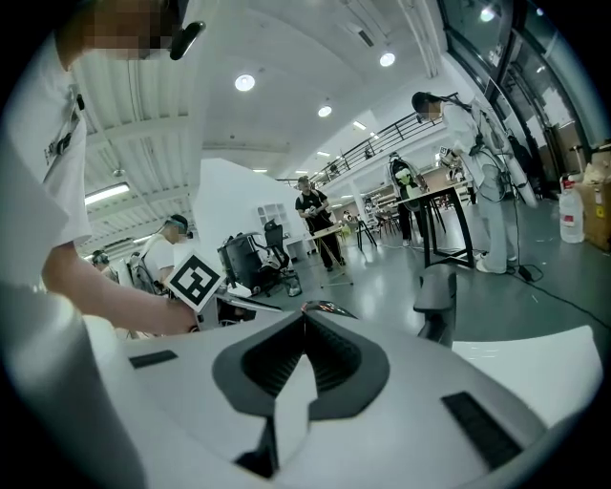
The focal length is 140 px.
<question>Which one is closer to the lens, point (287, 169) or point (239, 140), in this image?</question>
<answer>Point (239, 140)</answer>
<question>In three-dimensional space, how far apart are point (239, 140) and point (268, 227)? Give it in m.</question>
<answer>5.51 m</answer>
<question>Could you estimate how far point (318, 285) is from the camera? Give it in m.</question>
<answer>1.93 m</answer>
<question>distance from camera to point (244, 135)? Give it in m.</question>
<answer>5.07 m</answer>
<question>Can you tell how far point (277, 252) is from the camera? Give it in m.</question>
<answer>2.07 m</answer>
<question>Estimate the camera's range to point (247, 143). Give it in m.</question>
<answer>5.63 m</answer>
